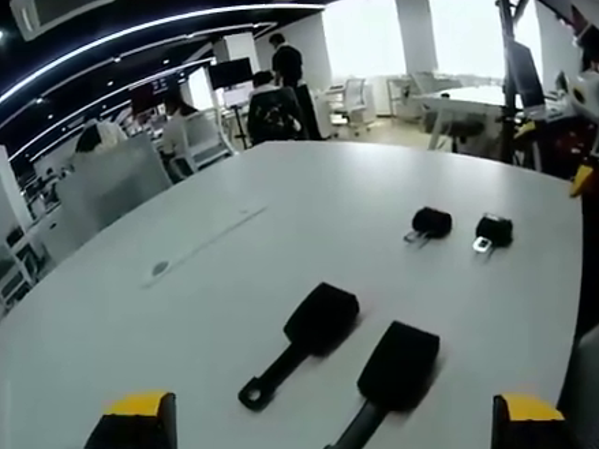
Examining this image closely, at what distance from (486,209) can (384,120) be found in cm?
428.0

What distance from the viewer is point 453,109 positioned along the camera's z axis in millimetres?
1657

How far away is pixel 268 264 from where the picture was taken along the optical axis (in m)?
0.430

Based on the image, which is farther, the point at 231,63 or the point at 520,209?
the point at 231,63

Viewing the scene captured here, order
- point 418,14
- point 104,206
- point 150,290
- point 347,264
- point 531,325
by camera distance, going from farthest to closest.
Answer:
point 418,14 → point 104,206 → point 150,290 → point 347,264 → point 531,325

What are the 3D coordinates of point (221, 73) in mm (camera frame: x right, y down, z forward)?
(-1073, -2024, 3400)

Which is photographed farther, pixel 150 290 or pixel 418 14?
pixel 418 14

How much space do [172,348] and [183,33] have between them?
19.295 feet

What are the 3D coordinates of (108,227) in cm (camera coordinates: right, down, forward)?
(-69.6, -1.1, 88.9)

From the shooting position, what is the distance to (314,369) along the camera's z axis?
255mm

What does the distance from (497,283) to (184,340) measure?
1.290 ft

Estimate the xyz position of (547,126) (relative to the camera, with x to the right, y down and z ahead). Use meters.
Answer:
(0.338, -0.154, 0.279)

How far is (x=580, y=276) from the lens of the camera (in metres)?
0.234

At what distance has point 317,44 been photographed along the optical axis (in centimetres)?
449.9

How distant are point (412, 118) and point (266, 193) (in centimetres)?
401.1

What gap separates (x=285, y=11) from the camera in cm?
439.6

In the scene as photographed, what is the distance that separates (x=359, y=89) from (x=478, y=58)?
1.788 metres

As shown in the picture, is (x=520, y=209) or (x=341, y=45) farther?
(x=341, y=45)

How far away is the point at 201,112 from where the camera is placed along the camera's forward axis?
2.586 metres

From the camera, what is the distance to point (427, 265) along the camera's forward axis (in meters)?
0.338

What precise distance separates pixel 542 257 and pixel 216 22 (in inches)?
232.92

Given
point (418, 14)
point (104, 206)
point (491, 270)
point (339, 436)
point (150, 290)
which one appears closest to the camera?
point (339, 436)

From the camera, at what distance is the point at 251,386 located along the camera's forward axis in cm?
24.8
